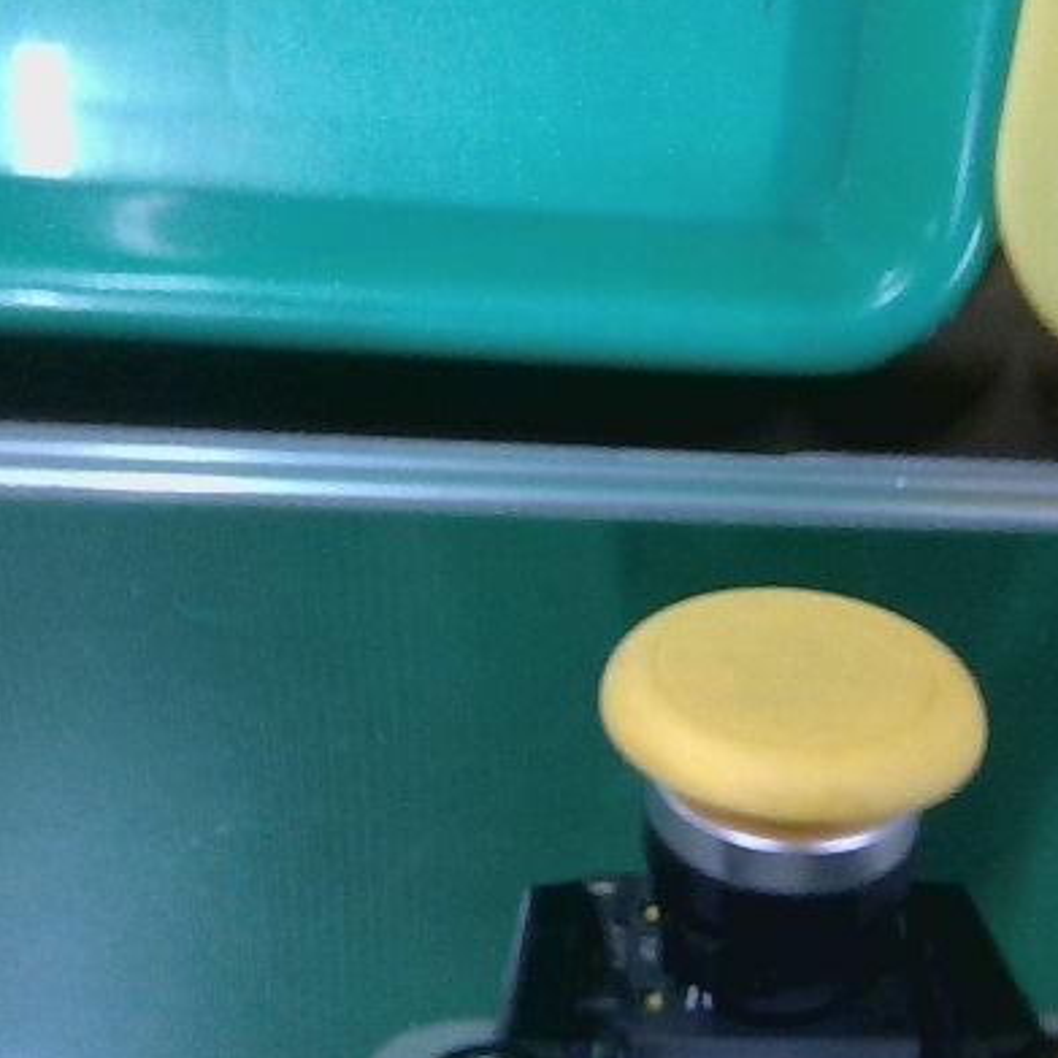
### Am I right that the yellow button is wider than 31 millimetres?
yes

### Compute the depth of the yellow button in camera coordinates.
approx. 134 millimetres

